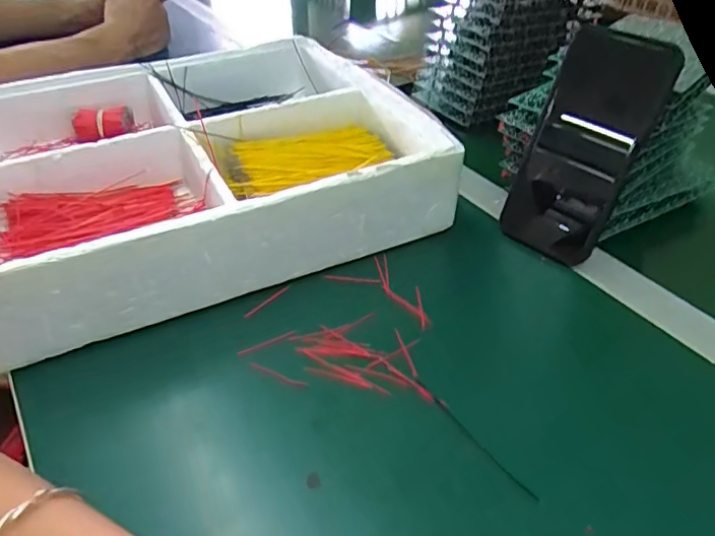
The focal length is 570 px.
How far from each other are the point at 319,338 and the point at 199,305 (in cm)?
9.5

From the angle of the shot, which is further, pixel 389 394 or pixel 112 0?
pixel 112 0

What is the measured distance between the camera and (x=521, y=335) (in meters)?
0.457

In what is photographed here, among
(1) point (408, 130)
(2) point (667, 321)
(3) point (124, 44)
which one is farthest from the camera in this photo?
(3) point (124, 44)

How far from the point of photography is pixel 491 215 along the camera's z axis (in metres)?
0.504

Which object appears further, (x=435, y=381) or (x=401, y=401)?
(x=435, y=381)

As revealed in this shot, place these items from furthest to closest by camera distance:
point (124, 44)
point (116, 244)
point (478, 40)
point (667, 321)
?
point (124, 44) > point (478, 40) > point (667, 321) > point (116, 244)

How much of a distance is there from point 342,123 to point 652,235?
0.300 meters

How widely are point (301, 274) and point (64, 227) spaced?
0.200 m

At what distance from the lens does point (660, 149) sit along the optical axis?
0.509 meters

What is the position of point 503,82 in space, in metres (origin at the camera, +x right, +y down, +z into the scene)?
(0.163, -0.207, 0.649)

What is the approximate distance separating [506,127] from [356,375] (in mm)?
270

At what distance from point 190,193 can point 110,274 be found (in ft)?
0.576

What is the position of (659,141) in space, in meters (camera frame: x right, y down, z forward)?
(0.259, -0.108, 0.500)

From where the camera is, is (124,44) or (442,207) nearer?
(442,207)

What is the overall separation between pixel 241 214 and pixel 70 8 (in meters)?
0.813

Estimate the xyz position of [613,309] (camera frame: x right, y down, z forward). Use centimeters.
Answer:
(19.8, 3.2, 44.8)

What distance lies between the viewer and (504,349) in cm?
45.4

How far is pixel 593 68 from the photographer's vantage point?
424 mm

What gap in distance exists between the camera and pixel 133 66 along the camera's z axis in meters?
0.576

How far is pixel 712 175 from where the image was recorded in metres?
0.546

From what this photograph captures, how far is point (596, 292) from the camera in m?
0.456

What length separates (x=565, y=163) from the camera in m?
0.449
